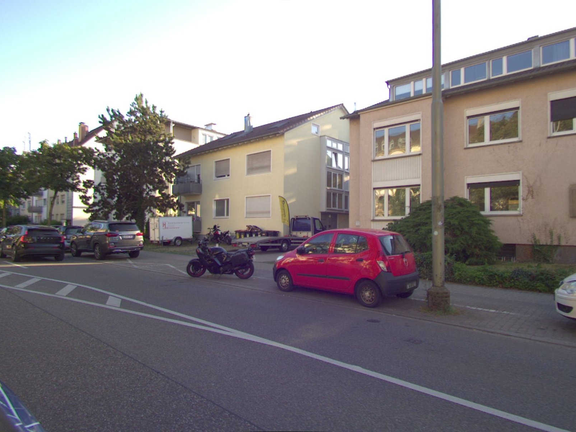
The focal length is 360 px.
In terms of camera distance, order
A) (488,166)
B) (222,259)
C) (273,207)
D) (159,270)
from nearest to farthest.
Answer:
(222,259) → (159,270) → (488,166) → (273,207)

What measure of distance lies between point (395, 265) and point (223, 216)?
23.3m

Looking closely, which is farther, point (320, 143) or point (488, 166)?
point (320, 143)

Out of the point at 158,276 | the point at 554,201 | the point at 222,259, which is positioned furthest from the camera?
the point at 554,201

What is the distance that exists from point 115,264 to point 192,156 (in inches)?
697

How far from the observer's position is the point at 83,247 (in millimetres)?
17470

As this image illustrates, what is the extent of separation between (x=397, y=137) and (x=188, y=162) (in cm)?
1508

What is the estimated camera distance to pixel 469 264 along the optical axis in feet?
46.0

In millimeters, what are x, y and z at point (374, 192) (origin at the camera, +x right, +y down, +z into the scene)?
(4580, -1227, 18940)

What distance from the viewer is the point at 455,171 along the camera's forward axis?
17.1m

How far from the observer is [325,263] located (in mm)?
7798

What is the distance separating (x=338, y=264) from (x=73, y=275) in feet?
28.0

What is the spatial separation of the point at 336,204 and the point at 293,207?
4.77 metres

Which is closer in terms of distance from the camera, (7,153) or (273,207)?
(273,207)

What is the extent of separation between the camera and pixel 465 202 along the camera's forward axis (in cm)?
1485

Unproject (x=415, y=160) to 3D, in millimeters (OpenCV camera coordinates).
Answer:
(6222, -2640, 17436)

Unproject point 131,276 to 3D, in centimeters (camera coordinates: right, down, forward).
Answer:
(-496, 187, 1143)

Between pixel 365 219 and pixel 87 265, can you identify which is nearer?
pixel 87 265

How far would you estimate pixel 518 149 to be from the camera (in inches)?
606

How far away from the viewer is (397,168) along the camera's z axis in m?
18.0

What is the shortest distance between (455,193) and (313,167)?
471 inches

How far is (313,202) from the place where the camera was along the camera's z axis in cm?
2698

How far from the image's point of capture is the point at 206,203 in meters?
30.4
